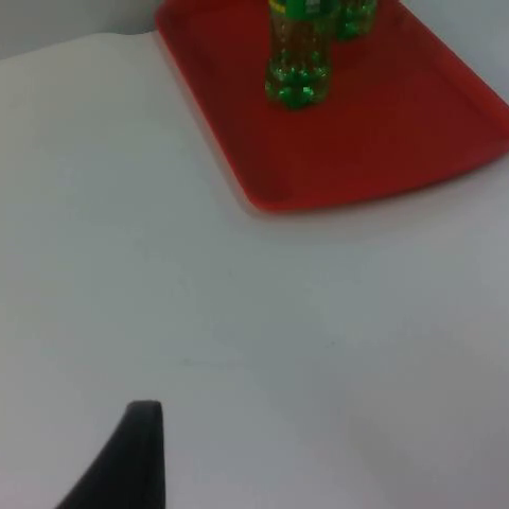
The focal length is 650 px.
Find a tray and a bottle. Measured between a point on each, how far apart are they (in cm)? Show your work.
Tray: pixel (407, 121), depth ≈ 60.2 cm
Bottle: pixel (301, 23), depth ≈ 55.7 cm
Difference in the image plane ≈ 12.9 cm
Depth difference = 60.2 − 55.7 = 4.5 cm
Straight-line distance = √(difference in the image plane² + depth difference²) = √(12.9² + 4.5²) = 13.7 cm
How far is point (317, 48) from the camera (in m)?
0.58
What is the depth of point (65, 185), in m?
0.58
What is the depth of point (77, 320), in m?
0.49
